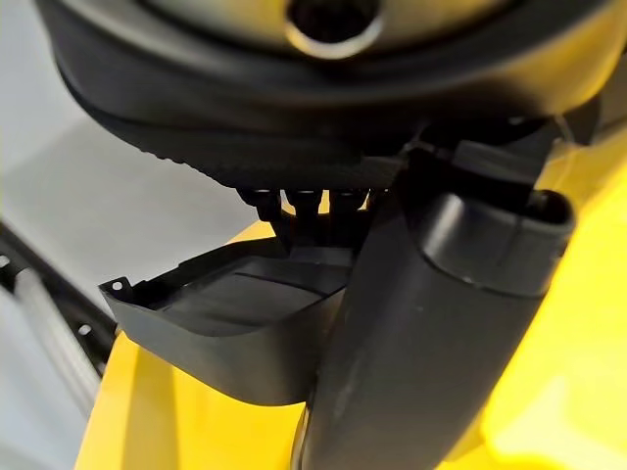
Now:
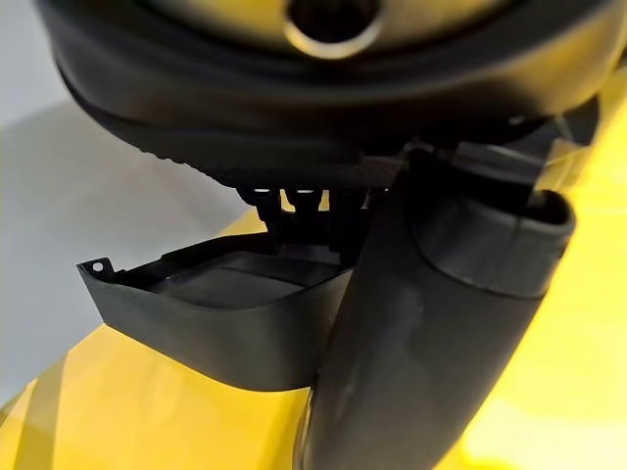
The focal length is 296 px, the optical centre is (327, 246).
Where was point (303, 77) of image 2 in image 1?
on the gripper
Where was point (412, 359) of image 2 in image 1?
on the gripper
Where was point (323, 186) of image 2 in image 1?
on the gripper
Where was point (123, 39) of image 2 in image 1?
on the gripper
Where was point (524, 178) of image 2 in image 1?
on the gripper
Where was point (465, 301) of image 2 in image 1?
on the gripper
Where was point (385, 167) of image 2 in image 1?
on the gripper
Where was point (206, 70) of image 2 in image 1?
on the gripper
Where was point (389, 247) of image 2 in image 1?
on the gripper
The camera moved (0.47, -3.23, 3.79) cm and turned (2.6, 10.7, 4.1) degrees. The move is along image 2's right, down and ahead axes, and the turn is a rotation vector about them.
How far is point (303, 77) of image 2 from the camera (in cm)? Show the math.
Same point in image 1: it moves with the camera, so can't triangulate
Depth: about 4.4 cm
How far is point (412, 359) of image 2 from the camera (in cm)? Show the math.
Same point in image 1: it moves with the camera, so can't triangulate
Depth: about 5.8 cm
